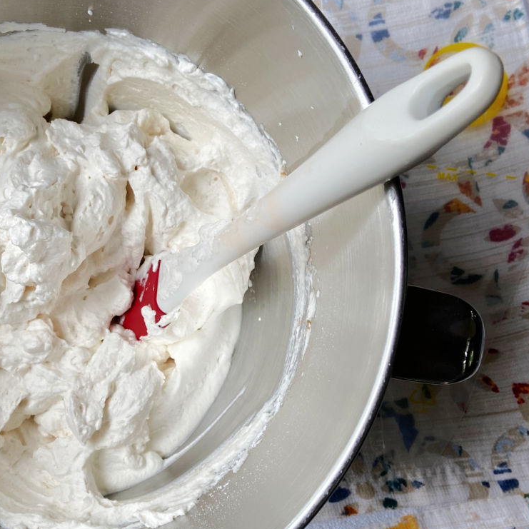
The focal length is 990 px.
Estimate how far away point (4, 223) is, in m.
0.35
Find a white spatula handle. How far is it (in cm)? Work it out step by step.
Location: (350, 161)
Edges: (158, 295), (501, 62)
Span in pixels = sqrt((501 - 158)^2 + (295 - 62)^2) = 415 px
True span ≈ 10.9 cm
Distance from the camera = focal length * true span / span in pixels = 990 * 10.9 / 415 = 26.0 cm
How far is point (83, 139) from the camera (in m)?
0.37
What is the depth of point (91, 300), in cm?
38.4
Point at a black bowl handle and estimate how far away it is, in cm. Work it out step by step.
Location: (438, 338)
Edges: (437, 383), (438, 293)
Span in pixels = sqrt((438 - 437)^2 + (383 - 293)^2) = 90 px
True span ≈ 3.1 cm
Distance from the camera = focal length * true span / span in pixels = 990 * 3.1 / 90 = 34.1 cm
